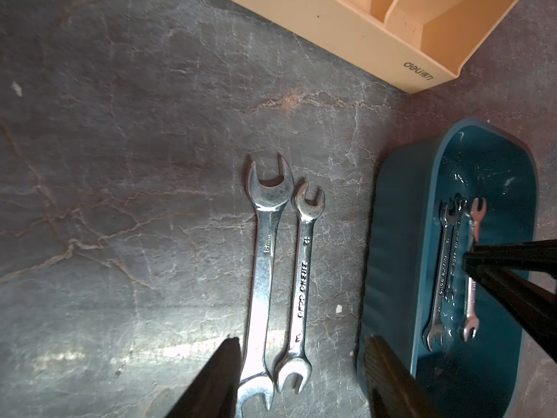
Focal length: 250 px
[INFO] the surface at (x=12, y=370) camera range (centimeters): 13.6
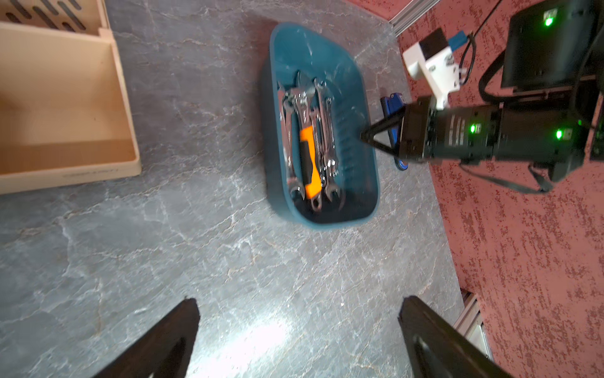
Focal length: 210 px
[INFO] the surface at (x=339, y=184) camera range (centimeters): 36.0
